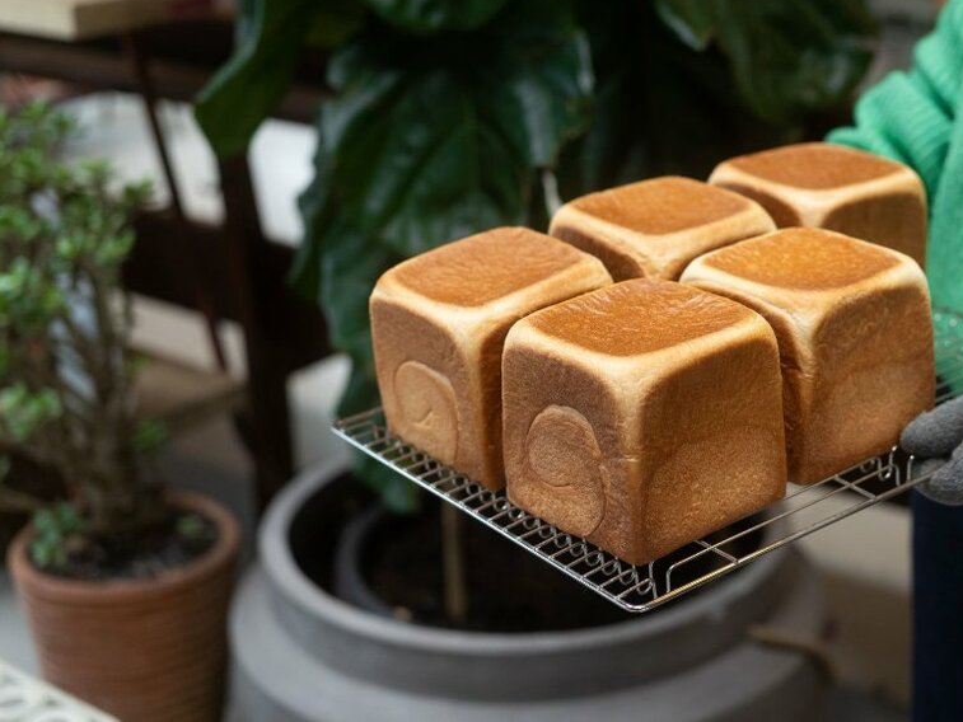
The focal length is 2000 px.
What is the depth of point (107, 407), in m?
1.732
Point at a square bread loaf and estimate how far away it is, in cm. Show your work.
Position in the image: (643, 416)
Edges: (505, 418), (780, 413)
Apparent size = √((780 - 505)² + (418 - 413)²) = 275 px
Real size ≈ 13.3 cm
Depth = focal length × real size / apparent size = 2000 × 13.3 / 275 = 96.7 cm
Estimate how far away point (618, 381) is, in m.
0.933
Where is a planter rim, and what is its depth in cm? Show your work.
Position in the image: (459, 637)
Edges: (265, 568), (780, 568)
Apparent size = 780 - 265 = 515 px
Real size ≈ 37.9 cm
Depth = focal length × real size / apparent size = 2000 × 37.9 / 515 = 147.2 cm
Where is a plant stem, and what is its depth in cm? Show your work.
Position in the image: (453, 566)
Edges: (449, 504), (457, 624)
Apparent size = √((457 - 449)² + (624 - 504)²) = 120 px
Real size ≈ 9.6 cm
Depth = focal length × real size / apparent size = 2000 × 9.6 / 120 = 160.0 cm
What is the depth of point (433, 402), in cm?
102.9
